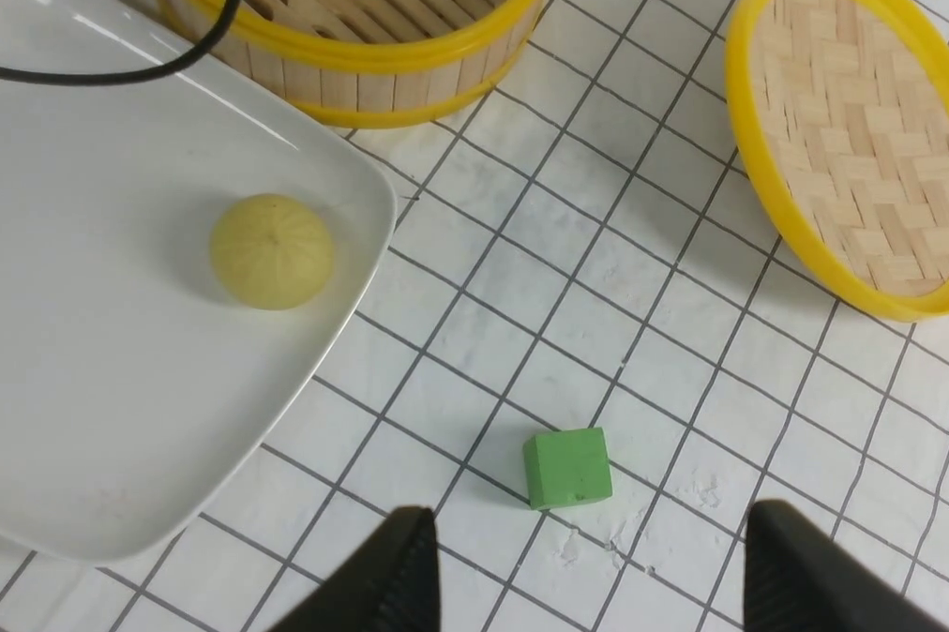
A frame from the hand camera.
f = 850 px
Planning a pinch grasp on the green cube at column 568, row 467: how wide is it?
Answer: 1.6 in
